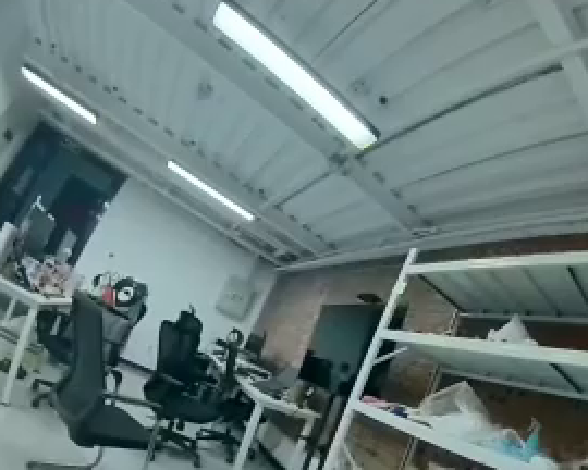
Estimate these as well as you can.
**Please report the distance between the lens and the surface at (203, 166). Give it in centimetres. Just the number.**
429.7

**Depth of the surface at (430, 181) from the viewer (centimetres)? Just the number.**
257.3

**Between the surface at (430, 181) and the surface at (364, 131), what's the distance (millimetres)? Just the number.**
919

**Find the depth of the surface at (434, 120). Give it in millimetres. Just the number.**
2075

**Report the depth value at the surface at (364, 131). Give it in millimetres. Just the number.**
1963

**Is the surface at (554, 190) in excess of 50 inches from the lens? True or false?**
true

